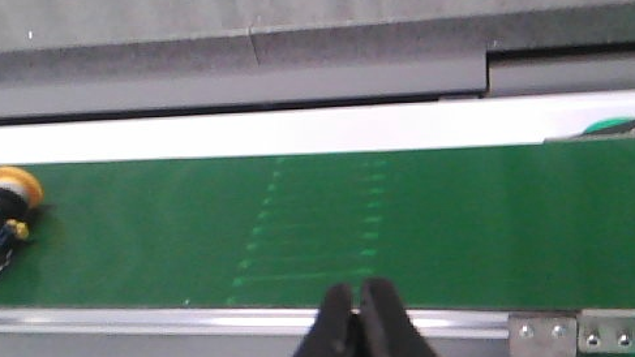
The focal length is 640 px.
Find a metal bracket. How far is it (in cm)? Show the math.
Position in the image: (541, 340)
Opposite edges: (510, 356), (575, 356)
Size in pixels = 575 - 510 = 65 px
True size ~ 3.2 cm
Depth = focal length * true size / size in pixels = 640 * 3.2 / 65 = 31.5 cm
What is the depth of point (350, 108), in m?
0.632
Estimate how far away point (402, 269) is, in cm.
35.1
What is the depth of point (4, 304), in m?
0.372
